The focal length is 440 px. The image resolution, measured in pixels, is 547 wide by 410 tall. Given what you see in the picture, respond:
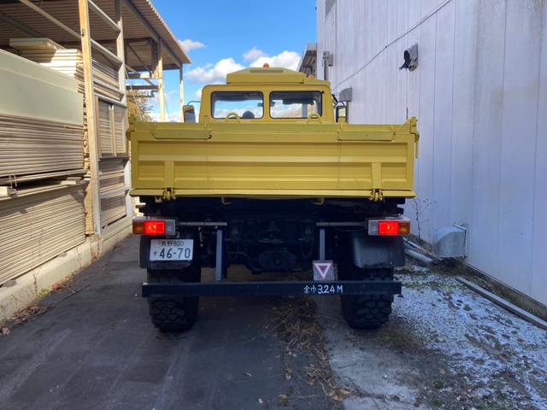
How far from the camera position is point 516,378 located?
11.0ft

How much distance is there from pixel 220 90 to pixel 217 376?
3747 mm

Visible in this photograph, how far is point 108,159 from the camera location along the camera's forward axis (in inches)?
328

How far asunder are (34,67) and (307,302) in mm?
4477

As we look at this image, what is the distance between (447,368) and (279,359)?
1.36m

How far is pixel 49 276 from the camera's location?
5605 mm

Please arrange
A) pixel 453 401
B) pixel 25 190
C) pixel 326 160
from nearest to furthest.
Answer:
1. pixel 453 401
2. pixel 326 160
3. pixel 25 190

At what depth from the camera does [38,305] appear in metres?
5.11

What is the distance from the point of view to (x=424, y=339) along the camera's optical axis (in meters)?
4.08

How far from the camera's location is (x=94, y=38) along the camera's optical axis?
11055 millimetres

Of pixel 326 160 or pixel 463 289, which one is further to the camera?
pixel 463 289

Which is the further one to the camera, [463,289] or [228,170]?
[463,289]

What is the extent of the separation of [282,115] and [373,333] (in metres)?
3.19

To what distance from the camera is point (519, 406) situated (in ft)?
9.87

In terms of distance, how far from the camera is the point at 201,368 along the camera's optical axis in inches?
143

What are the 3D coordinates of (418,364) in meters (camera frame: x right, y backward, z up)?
(1.19, -3.63, -1.31)

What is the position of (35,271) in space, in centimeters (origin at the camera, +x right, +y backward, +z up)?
(-293, -545, -82)

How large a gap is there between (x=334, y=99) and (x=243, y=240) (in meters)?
2.92

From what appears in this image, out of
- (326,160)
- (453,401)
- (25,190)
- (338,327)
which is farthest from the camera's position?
(25,190)

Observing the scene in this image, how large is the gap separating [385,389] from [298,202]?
172 cm

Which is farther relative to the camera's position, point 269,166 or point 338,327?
point 338,327

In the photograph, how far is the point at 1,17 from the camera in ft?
27.3

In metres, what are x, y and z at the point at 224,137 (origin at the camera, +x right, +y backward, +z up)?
(-0.40, -3.59, 0.54)
